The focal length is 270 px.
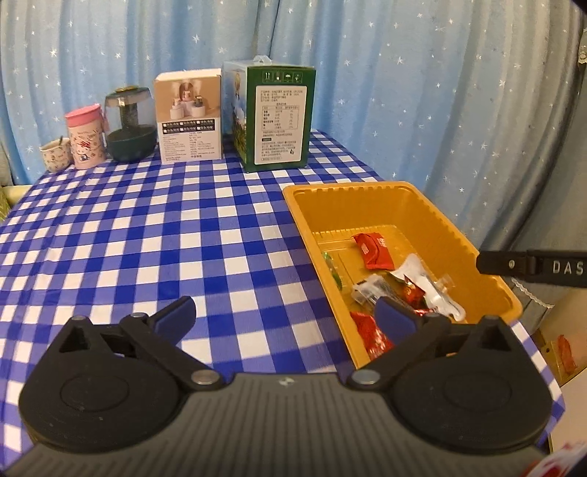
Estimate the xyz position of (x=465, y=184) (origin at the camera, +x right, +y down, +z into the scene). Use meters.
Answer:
(0.683, -0.183, 0.868)

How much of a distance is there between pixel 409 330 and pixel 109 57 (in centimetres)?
97.0

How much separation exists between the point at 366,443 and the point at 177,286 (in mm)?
289

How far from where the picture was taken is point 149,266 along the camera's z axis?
308 mm

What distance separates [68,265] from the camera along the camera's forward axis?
0.286m

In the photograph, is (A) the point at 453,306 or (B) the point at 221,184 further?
(B) the point at 221,184

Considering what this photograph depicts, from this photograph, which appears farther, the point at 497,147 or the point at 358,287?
the point at 497,147

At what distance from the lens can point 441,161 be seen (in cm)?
88.6

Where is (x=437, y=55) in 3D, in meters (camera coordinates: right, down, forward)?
(0.486, -0.568, 0.643)

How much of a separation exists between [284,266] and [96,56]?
88.6 cm

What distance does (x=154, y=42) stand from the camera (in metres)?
0.588

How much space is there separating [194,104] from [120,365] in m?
0.516

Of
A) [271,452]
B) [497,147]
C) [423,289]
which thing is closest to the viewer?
[271,452]

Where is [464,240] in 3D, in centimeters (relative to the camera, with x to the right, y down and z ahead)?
(22.5, 1.1, 29.4)

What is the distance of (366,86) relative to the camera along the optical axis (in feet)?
2.367

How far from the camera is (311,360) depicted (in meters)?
0.238

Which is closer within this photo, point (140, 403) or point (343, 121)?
point (140, 403)

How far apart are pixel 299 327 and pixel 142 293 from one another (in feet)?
0.587

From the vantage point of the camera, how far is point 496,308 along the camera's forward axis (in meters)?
0.234

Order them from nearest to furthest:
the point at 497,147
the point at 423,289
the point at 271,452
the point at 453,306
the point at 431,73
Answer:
the point at 271,452 → the point at 453,306 → the point at 423,289 → the point at 431,73 → the point at 497,147

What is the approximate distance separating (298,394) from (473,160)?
1.060m

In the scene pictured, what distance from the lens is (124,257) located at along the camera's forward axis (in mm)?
314

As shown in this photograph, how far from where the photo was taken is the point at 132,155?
1.697 ft
